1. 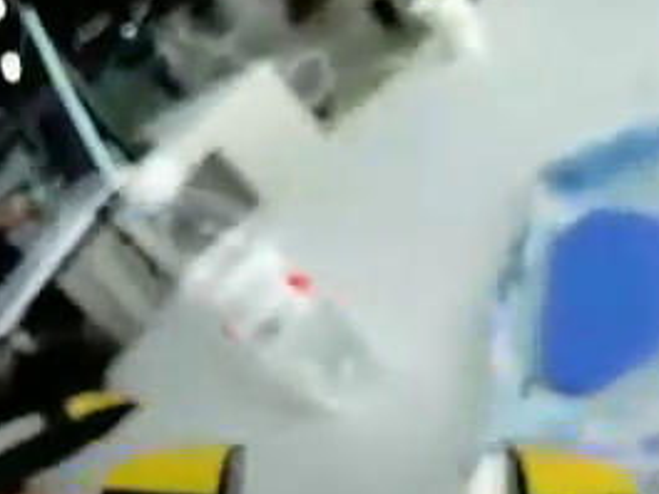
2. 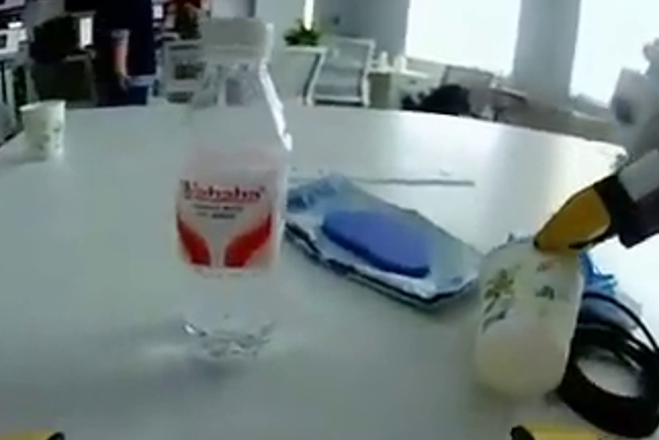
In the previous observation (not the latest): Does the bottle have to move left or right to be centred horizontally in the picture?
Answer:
Right
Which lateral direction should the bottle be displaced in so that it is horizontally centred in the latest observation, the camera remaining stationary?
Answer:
Right
